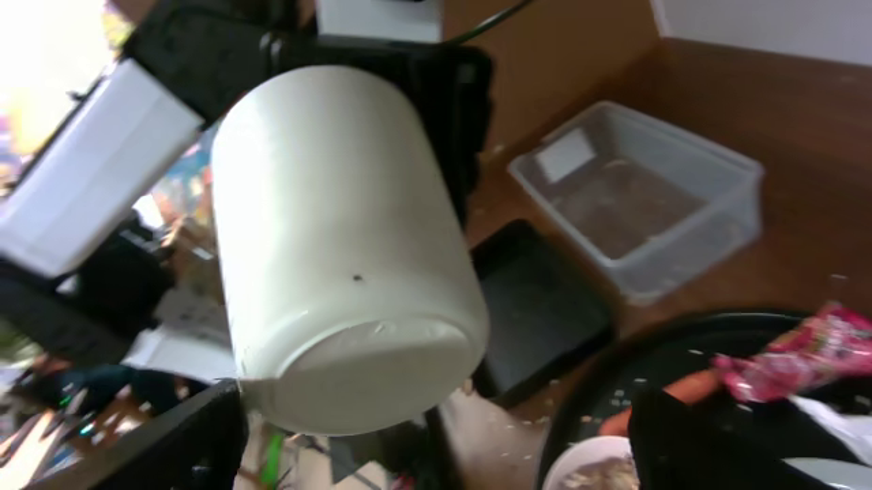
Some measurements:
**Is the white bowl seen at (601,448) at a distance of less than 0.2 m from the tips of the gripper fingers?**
No.

